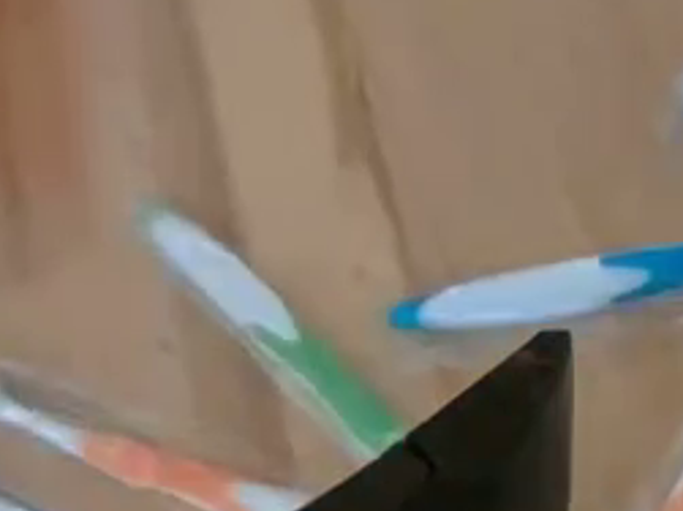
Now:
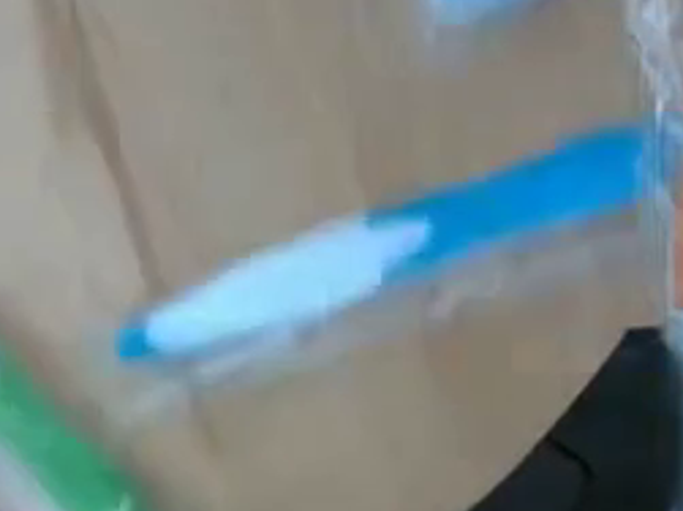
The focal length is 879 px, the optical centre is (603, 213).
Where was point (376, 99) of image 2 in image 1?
[599, 166]
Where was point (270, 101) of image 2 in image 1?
[517, 160]
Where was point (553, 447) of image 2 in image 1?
on the gripper
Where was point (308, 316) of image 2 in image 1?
[542, 313]
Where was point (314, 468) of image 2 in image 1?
hidden
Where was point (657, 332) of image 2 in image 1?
out of view
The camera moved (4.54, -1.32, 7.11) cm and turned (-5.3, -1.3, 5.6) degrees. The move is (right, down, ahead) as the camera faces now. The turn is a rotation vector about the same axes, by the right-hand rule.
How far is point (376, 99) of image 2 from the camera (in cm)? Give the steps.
Match in image 1: (599, 166)
Lens distortion: small
Without the rotation = (599, 166) rotated by (5.3, 1.3, -5.6) degrees = (610, 84)
Disparity in x = 610 - 376 = 234 px
Pixels from centre = 610 - 603 = 7 px
Depth = (focal length * move right - pixels from centre * move ahead) / disparity = (879 * 4.54 - 7 * 7.11) / 234 = (3990.66 - 49.77) / 234 = 3940.89 / 234 = 16.8 cm
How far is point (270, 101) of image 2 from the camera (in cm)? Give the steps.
Match in image 1: (517, 160)
Lens distortion: small
Without the rotation = (517, 160) rotated by (5.3, 1.3, -5.6) degrees = (528, 86)
Disparity in x = 528 - 270 = 258 px
Pixels from centre = 528 - 603 = -75 px
Depth = (focal length * move right - pixels from centre * move ahead) / disparity = (879 * 4.54 - (-75) * 7.11) / 258 = (3990.66 - (-533.25)) / 258 = 4523.91 / 258 = 17.5 cm
